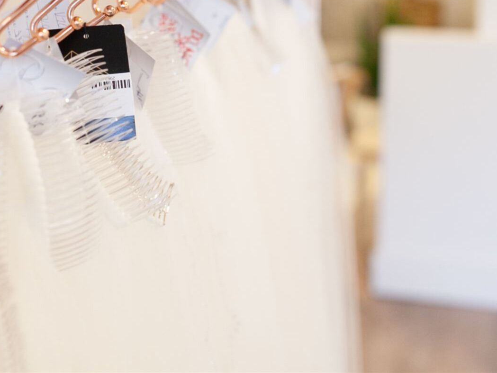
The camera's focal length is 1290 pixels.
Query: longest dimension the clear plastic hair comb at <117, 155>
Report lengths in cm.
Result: 9.9
